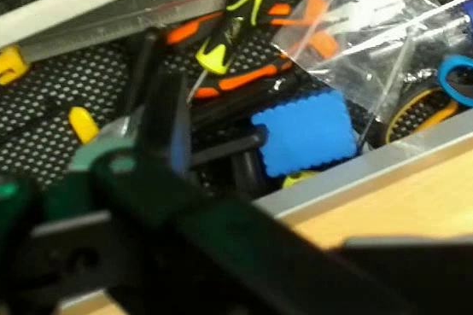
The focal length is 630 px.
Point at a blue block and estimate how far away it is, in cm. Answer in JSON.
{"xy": [305, 131], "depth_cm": 45.8}
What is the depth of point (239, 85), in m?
0.465
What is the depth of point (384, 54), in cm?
47.7
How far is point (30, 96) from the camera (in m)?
0.450
